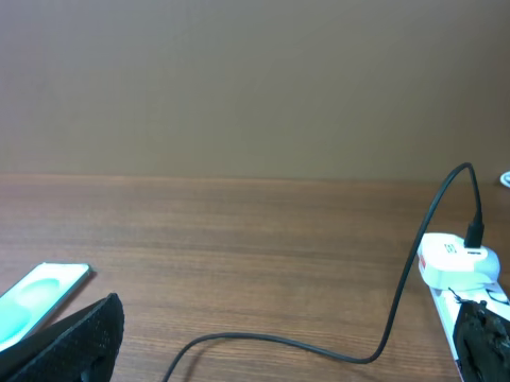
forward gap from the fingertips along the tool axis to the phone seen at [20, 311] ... 18.7 centimetres
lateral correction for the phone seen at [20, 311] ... left
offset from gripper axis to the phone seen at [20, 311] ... 27.1 centimetres left, 18.2 centimetres down
